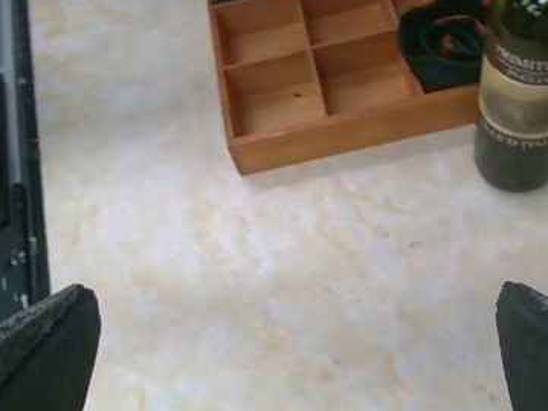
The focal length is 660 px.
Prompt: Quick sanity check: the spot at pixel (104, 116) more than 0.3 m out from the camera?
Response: yes

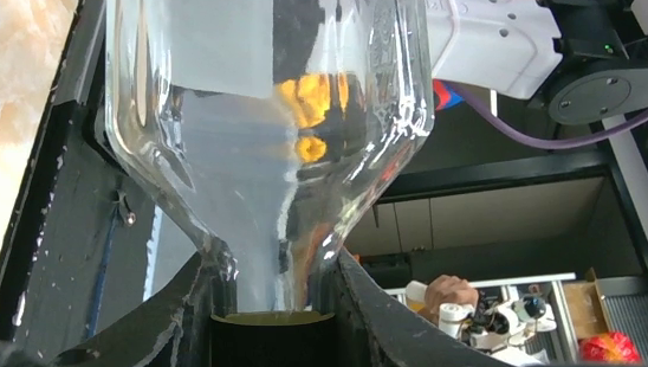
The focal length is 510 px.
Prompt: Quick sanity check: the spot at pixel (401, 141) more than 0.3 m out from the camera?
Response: no

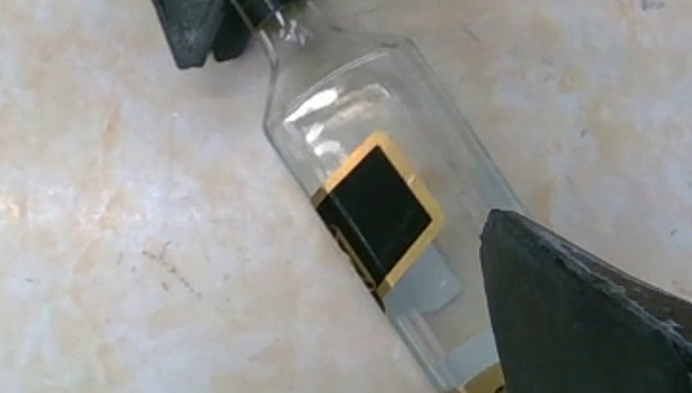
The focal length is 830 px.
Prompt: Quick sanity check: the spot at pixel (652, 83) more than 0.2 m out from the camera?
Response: yes

